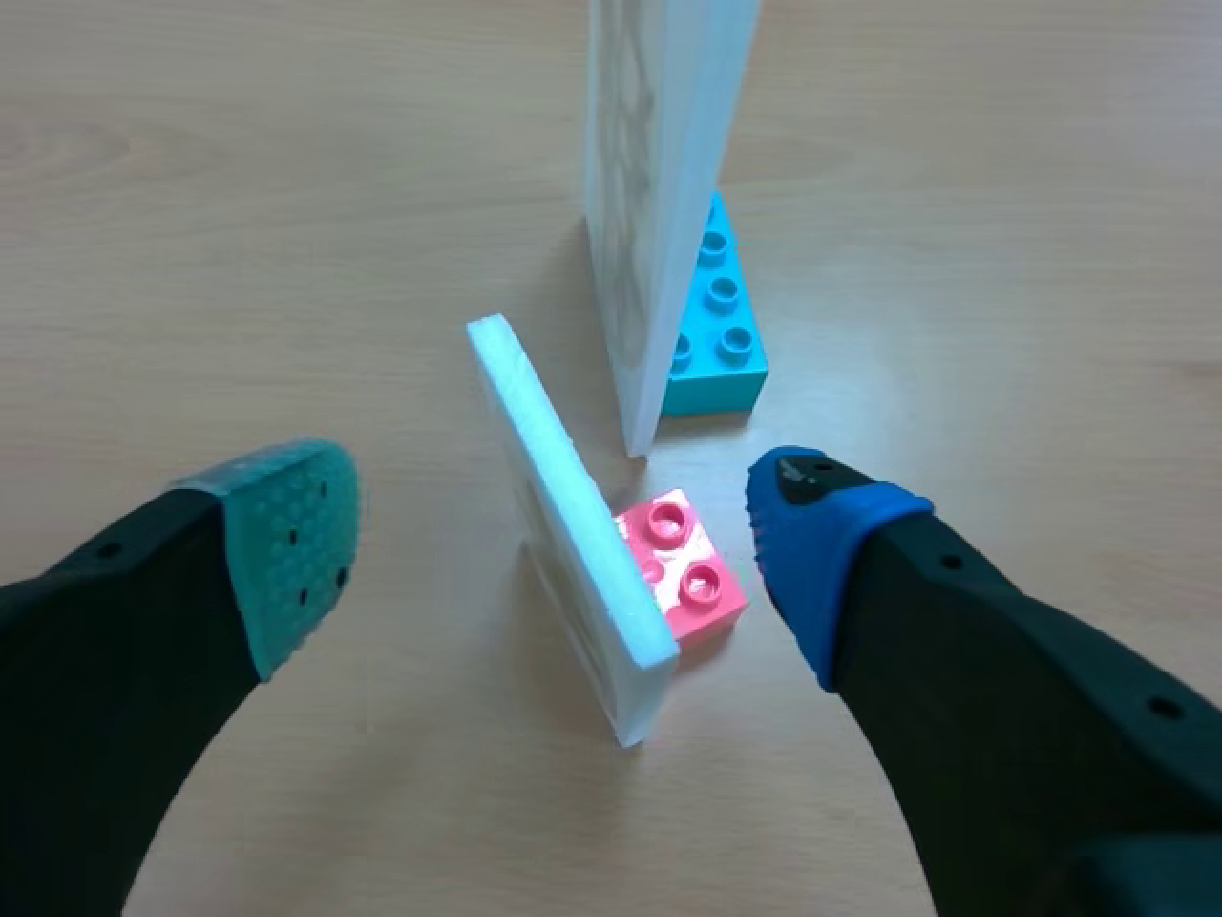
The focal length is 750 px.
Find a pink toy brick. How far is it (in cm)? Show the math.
Position in the image: (697, 593)
Opposite edges: (649, 500), (717, 631)
Apparent size = √((717 − 649)² + (631 − 500)²) = 148 px
Actual size ≈ 3.5 cm
Depth = focal length × actual size / apparent size = 750 × 3.5 / 148 = 17.7 cm
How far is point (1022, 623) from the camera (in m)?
0.076
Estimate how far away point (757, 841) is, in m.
0.169
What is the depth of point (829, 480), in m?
0.114
